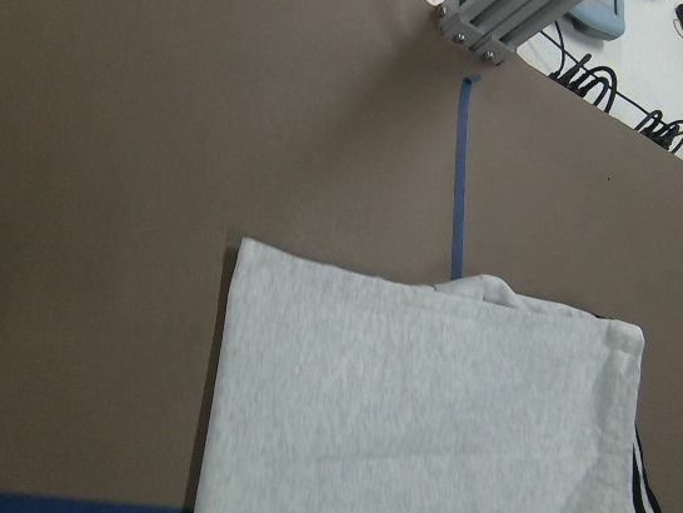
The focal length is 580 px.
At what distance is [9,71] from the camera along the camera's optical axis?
288mm

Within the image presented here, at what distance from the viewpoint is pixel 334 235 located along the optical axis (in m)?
0.363

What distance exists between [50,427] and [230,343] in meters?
0.090

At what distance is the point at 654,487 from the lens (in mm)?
460

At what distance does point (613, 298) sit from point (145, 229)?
1.293 feet

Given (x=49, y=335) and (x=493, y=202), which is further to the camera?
(x=493, y=202)

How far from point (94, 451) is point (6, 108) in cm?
16.8

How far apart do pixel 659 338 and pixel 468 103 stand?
0.276m

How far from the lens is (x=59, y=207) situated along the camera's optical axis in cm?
28.3

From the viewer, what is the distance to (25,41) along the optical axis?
295 millimetres

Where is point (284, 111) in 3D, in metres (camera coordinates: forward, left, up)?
(0.369, 0.036, 0.092)

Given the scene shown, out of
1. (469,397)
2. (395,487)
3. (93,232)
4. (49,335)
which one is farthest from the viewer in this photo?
(469,397)

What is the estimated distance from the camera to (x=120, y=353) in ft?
0.919

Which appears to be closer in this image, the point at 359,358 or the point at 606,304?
the point at 359,358

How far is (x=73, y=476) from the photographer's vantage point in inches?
10.10

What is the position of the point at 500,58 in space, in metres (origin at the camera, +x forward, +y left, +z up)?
(0.480, -0.133, 0.166)

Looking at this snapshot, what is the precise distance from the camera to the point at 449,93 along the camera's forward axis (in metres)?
0.458

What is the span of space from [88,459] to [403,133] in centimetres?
28.6

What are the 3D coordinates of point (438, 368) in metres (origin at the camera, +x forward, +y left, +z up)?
(0.376, -0.063, -0.072)

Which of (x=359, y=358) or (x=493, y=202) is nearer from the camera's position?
(x=359, y=358)

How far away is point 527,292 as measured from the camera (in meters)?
0.444

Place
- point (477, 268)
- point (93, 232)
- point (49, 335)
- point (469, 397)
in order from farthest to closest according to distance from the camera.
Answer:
point (477, 268) > point (469, 397) > point (93, 232) > point (49, 335)

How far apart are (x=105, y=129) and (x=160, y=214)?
5.2 centimetres
